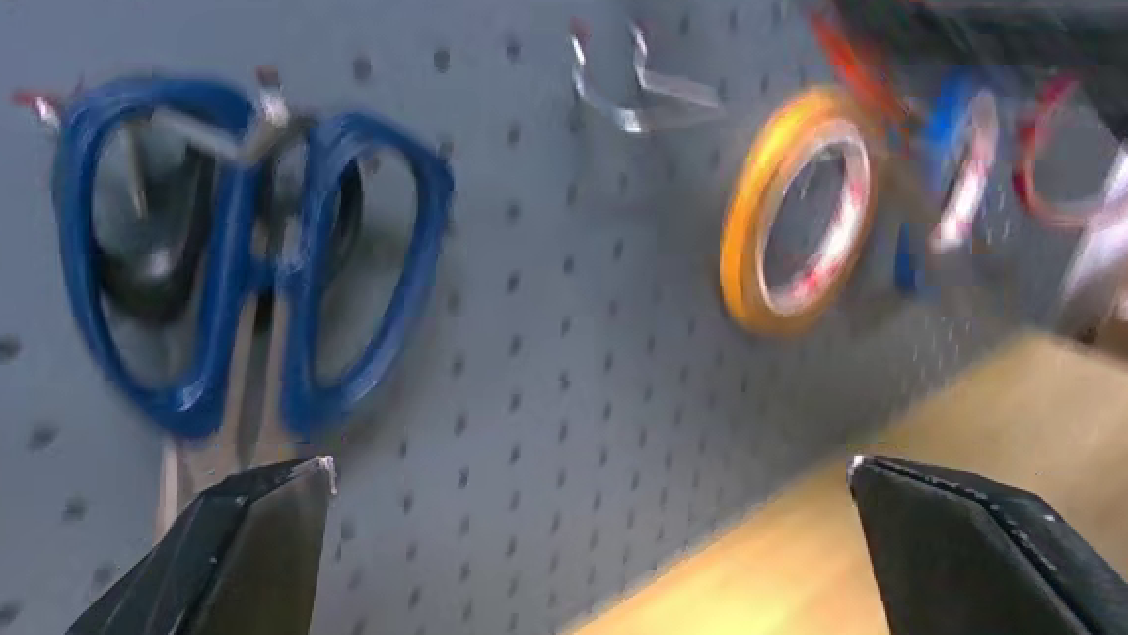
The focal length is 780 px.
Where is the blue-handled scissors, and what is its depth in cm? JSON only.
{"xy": [190, 407], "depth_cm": 18.4}
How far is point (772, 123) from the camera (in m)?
0.310
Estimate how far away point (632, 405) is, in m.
0.339
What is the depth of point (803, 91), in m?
0.312
